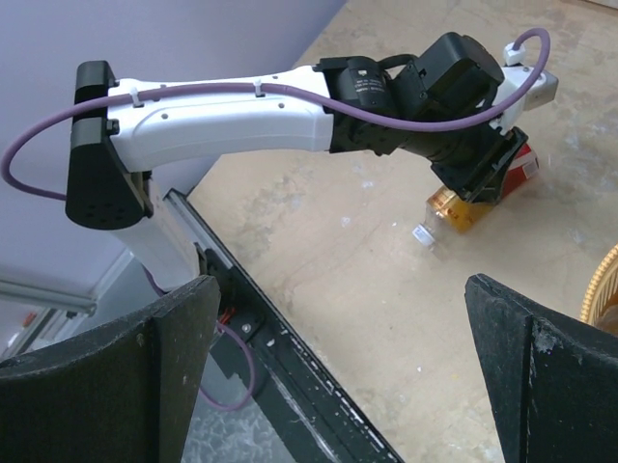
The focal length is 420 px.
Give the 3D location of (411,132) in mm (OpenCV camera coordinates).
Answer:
(95, -91, 380)

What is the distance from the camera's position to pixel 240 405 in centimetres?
65.3

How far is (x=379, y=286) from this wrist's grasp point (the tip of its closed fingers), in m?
0.469

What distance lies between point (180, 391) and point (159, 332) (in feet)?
0.075

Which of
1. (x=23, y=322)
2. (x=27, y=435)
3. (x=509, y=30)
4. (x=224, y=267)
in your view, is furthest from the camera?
(x=23, y=322)

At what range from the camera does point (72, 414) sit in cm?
7.3

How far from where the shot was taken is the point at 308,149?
1.264 feet

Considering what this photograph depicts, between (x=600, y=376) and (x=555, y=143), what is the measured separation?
0.568 meters

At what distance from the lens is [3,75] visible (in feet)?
2.085

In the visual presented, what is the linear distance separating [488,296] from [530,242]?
0.456 m

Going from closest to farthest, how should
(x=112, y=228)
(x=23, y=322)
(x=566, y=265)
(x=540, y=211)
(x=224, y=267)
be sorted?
(x=112, y=228) → (x=566, y=265) → (x=540, y=211) → (x=224, y=267) → (x=23, y=322)

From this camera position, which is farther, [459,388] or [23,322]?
[23,322]

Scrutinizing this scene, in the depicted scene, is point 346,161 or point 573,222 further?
point 346,161

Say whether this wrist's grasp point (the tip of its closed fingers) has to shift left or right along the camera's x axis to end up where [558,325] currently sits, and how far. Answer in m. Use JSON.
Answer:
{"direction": "right", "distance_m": 0.045}

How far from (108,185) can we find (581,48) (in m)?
0.627

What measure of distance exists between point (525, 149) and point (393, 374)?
0.336 meters

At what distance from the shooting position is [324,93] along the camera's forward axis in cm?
36.0

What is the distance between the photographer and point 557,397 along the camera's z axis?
0.267 ft

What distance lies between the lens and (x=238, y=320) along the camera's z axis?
70.6cm

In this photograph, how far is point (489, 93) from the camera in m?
0.364

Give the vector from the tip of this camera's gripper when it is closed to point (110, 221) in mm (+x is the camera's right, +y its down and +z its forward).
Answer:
(-197, -27, 258)

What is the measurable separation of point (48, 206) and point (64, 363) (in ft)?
2.692

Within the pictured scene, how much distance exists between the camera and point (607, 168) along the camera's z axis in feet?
1.616

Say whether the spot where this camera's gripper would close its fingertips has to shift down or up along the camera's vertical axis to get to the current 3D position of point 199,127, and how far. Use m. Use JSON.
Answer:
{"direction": "up", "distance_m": 0.102}

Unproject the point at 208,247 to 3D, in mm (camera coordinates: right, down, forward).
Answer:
(-188, 30, 808)

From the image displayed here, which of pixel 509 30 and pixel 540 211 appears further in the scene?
pixel 509 30

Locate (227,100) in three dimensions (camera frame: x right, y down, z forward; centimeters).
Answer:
(-6.7, -10.8, 35.3)
